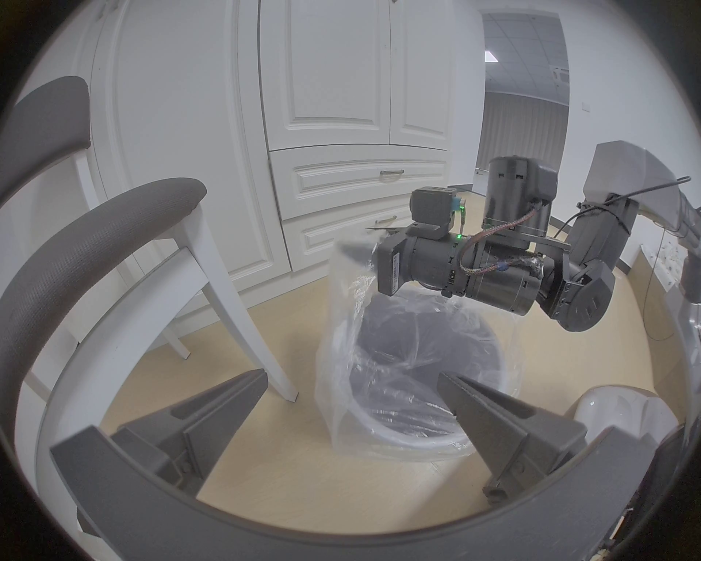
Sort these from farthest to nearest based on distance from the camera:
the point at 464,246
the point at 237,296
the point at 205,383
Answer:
the point at 205,383
the point at 237,296
the point at 464,246

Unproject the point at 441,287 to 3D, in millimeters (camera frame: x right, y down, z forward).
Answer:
(89, 6, 173)

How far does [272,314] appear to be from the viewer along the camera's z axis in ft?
1.905

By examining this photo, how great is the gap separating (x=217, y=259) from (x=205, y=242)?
0.022 metres

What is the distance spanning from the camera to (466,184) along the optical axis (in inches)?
75.28

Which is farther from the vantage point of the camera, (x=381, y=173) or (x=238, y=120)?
(x=381, y=173)

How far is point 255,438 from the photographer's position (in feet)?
0.982

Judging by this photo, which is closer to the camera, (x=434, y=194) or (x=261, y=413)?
(x=434, y=194)

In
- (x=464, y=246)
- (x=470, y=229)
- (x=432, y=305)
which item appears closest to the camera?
(x=464, y=246)

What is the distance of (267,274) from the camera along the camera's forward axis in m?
0.564

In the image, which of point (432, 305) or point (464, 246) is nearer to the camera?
point (464, 246)

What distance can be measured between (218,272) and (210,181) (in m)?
0.341

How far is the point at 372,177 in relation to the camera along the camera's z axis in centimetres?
56.9

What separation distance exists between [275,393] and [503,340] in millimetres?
651

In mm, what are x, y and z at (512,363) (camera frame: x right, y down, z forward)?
(454, 230, 398)

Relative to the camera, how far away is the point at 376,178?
578mm

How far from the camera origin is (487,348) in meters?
0.225

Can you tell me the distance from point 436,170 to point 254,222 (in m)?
0.760

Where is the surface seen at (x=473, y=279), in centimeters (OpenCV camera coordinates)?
(10.8, -0.2, 14.7)

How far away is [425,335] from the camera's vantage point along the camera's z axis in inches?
11.64

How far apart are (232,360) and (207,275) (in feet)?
1.364

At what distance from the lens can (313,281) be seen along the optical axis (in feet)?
2.289

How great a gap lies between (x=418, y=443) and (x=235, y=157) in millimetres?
582
